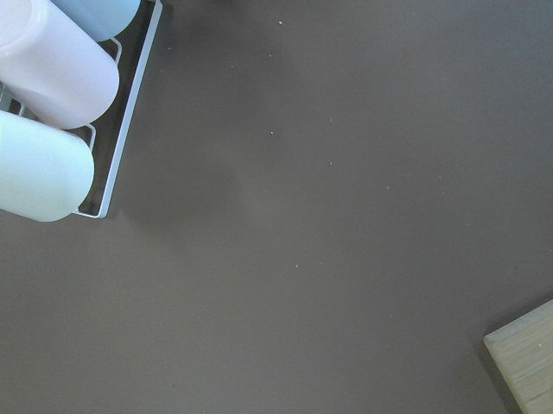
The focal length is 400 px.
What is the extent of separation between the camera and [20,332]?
1.324ft

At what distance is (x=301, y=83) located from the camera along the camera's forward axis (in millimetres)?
399

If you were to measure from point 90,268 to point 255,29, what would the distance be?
29.1cm

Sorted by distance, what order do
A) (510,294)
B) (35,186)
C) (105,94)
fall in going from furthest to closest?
(510,294) > (105,94) > (35,186)

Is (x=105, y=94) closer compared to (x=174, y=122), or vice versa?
(x=105, y=94)

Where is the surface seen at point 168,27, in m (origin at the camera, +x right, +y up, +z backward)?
(-0.110, 0.185, -0.406)

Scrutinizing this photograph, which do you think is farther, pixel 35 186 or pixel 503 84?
pixel 503 84

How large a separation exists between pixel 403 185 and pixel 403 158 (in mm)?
27

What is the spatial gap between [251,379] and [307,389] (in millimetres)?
56

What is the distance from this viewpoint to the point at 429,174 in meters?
0.39

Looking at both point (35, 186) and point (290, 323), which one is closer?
point (35, 186)

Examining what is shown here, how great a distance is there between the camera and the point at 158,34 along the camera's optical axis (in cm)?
40.6

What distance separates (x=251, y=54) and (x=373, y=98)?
0.425 feet

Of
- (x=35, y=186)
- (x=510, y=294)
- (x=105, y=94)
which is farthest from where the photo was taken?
(x=510, y=294)

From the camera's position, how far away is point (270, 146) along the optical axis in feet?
1.31

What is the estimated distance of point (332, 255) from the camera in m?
0.39

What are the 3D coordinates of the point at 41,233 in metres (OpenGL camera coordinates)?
(-0.237, -0.024, -0.405)

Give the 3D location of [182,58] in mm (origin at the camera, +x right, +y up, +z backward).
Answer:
(-95, 152, -404)

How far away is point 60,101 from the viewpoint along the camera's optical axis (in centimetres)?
28.9

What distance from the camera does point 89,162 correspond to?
315 mm

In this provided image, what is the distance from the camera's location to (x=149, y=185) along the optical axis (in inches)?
15.84

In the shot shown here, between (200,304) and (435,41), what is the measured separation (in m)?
0.35

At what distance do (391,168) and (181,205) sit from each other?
211 millimetres
